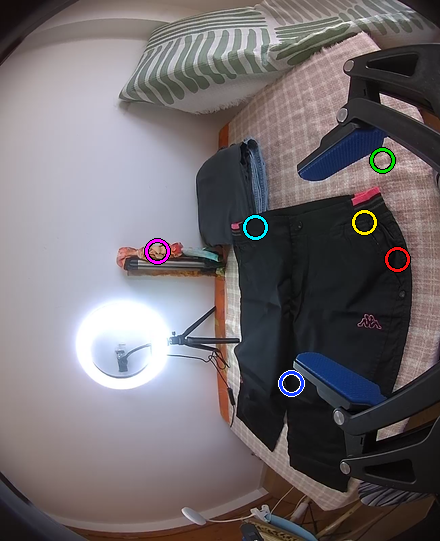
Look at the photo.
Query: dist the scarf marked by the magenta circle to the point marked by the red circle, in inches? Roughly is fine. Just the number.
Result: 21
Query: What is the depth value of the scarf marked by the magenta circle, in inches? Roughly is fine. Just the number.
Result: 21
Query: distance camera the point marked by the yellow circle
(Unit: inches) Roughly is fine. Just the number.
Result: 11
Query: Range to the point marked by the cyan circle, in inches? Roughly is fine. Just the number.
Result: 18
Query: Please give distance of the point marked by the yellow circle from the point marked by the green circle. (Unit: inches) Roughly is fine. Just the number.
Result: 4
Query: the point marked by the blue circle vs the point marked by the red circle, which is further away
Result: point marked by the blue circle
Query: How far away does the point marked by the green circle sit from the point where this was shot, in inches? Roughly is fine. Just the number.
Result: 9
